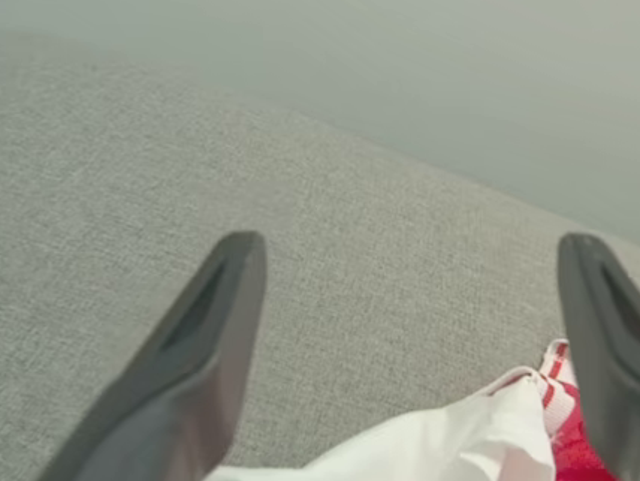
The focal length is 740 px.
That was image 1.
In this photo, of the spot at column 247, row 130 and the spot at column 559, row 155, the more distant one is the spot at column 559, row 155.
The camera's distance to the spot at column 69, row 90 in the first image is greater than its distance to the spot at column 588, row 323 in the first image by 31.9 cm.
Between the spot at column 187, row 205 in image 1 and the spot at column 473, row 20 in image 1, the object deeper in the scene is the spot at column 473, row 20 in image 1.
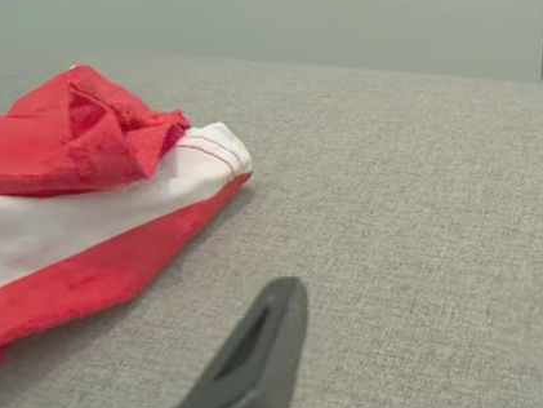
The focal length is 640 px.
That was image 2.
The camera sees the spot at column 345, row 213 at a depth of 27.6 cm.
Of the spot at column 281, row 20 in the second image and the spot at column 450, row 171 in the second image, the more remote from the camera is the spot at column 281, row 20 in the second image.
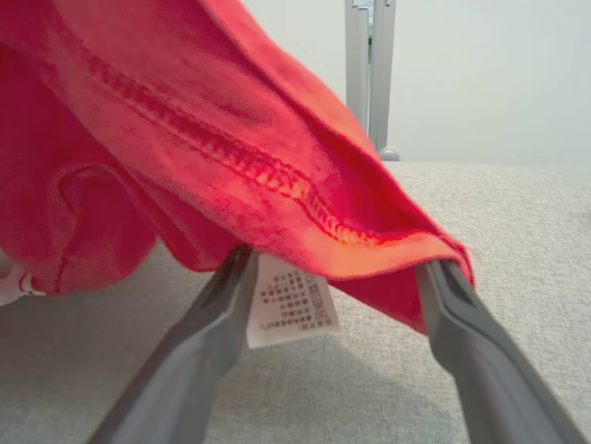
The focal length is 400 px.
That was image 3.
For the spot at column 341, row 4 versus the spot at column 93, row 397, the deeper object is the spot at column 341, row 4.
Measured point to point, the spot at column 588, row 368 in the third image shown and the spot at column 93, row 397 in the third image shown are 23.4 cm apart.
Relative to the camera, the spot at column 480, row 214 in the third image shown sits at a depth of 28.9 cm.
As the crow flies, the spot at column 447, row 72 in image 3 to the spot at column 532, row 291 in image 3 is 49.0 cm.
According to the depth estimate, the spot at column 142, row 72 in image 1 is 45.0 cm from the camera.
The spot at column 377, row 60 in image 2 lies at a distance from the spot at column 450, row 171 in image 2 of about 49.1 cm.
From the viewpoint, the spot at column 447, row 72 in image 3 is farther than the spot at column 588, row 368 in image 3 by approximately 43.4 cm.
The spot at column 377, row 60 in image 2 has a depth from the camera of 75.9 cm.
